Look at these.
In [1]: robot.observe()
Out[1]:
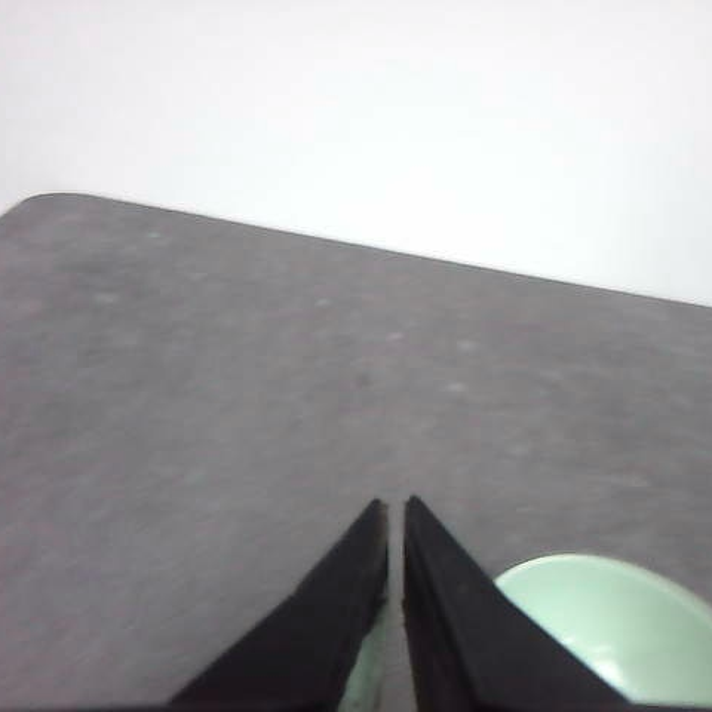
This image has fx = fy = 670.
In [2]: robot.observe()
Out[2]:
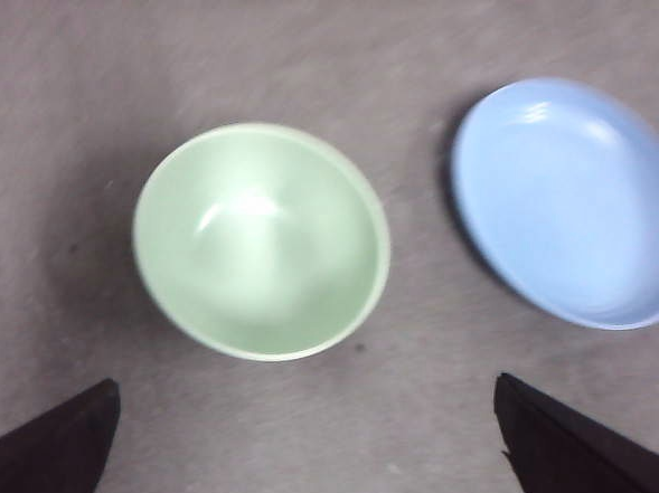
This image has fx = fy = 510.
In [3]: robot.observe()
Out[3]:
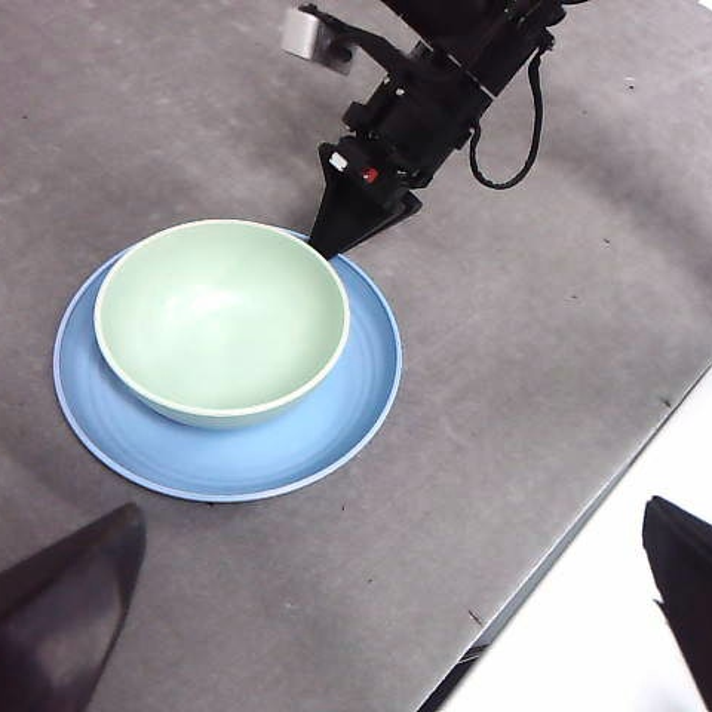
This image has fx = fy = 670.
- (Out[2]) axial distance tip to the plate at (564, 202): 28.2 centimetres
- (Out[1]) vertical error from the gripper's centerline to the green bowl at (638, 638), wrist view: 17.7 centimetres down
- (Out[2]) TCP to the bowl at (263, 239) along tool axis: 21.9 centimetres
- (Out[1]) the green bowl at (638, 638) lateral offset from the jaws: 11.8 centimetres right
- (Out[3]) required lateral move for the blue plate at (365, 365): Left
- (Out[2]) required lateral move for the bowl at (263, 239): Left
